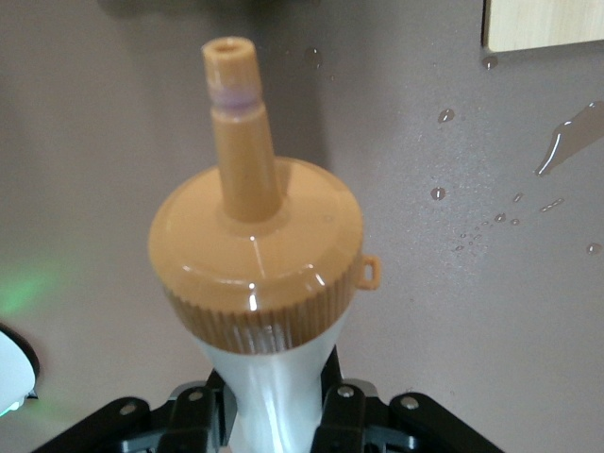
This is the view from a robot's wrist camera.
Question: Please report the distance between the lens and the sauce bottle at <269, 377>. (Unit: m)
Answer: 0.105 m or so.

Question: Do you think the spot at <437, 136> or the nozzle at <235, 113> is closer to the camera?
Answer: the nozzle at <235, 113>

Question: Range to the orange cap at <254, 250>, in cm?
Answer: That's 9.0 cm.

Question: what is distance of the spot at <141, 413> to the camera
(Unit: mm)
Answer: Roughly 106 mm.

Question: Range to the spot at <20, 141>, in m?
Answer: That's 0.378 m.

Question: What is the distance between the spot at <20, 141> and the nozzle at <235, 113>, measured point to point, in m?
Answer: Looks like 0.408 m.

